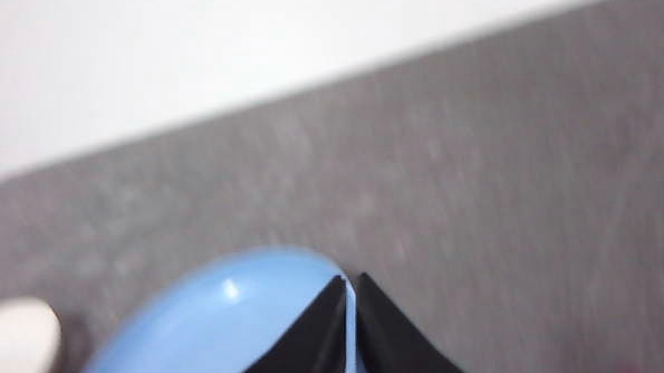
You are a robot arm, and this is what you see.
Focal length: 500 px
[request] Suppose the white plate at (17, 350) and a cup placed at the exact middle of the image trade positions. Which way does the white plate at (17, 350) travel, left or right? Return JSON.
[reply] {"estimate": "right"}
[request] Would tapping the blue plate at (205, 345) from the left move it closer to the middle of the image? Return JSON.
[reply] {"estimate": "yes"}
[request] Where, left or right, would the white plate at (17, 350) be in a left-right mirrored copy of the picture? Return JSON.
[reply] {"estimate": "right"}
